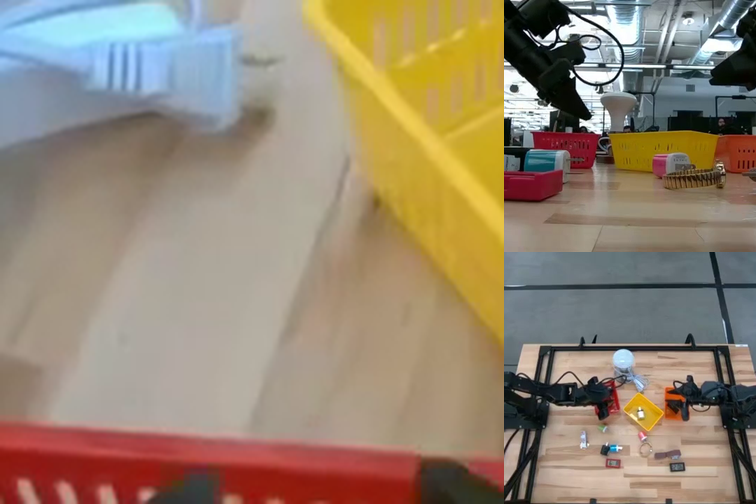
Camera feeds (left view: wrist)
1. How far back from the lens is the point at column 410, row 428?
[a] 300 mm
[b] 437 mm
[c] 206 mm
[c] 206 mm
2. Can you tell how far the point at column 10, row 111 is from the camera?
[a] 436 mm
[b] 231 mm
[b] 231 mm
3. For this image, determine the depth of the point at column 490, row 425.
[a] 507 mm
[b] 205 mm
[c] 130 mm
[d] 323 mm
[b] 205 mm
4. From the point at column 10, row 111, how far is the point at column 490, row 425?
[a] 132 mm
[b] 579 mm
[c] 1212 mm
[d] 277 mm
[a] 132 mm
